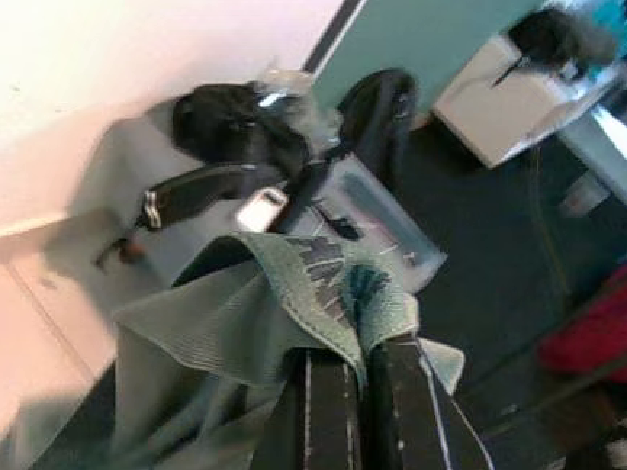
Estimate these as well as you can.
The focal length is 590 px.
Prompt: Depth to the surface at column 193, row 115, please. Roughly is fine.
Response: 97 cm.

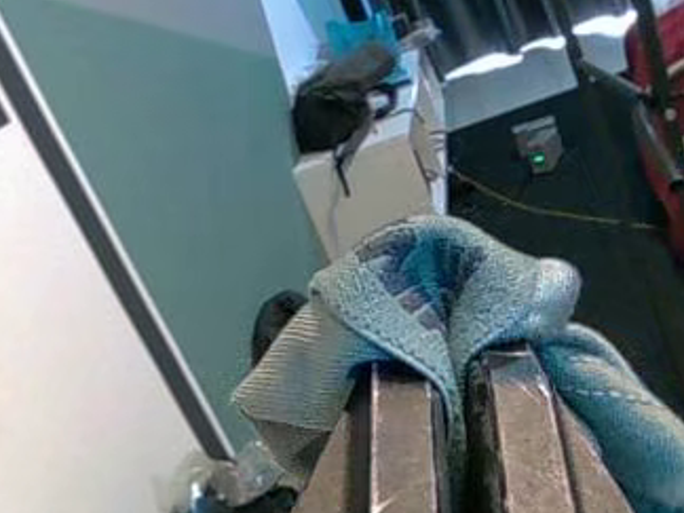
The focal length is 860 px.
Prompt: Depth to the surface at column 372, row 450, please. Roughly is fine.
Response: 8 cm.

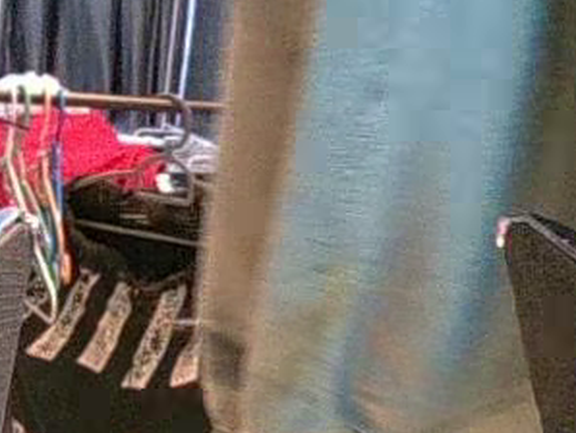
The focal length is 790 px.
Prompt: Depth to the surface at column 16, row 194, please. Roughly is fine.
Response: 88 cm.

